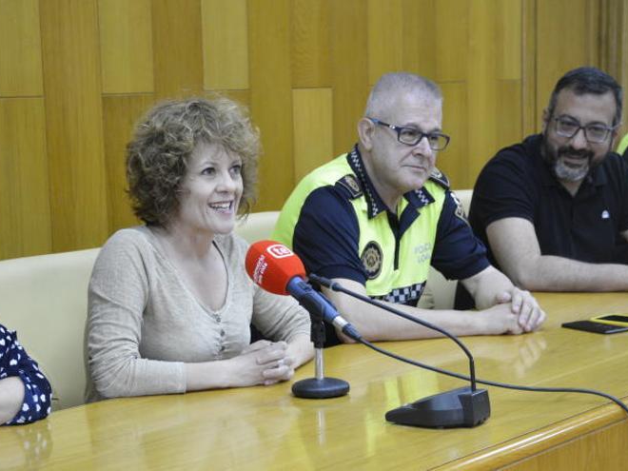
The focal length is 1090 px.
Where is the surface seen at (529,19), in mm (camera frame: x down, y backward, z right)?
(-1035, -5243, 1033)

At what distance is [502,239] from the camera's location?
11.2 feet

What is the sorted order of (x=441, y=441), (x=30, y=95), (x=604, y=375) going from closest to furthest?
1. (x=441, y=441)
2. (x=604, y=375)
3. (x=30, y=95)

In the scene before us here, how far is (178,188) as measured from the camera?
246 centimetres

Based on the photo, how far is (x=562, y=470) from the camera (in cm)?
197

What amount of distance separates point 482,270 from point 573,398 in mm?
1031

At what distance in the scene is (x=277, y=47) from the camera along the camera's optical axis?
158 inches

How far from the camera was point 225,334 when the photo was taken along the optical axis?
246cm

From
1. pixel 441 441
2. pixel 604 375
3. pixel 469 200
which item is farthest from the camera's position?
pixel 469 200

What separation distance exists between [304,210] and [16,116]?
3.08 ft

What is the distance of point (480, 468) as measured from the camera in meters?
1.77

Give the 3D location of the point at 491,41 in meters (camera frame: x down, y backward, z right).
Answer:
(-0.89, -5.02, 0.81)

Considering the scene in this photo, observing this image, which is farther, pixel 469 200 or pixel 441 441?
pixel 469 200

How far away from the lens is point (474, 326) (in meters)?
2.79

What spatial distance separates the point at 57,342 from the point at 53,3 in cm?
112

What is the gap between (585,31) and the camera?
5661mm

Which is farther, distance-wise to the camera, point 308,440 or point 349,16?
point 349,16

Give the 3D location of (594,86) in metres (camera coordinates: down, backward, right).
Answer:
(-0.47, -3.46, 0.89)

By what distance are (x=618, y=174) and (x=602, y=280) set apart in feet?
1.65

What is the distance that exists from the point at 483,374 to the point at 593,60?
3728 millimetres

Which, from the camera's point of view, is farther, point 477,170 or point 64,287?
point 477,170

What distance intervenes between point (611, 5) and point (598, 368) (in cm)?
377

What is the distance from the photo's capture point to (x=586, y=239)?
3.62 metres
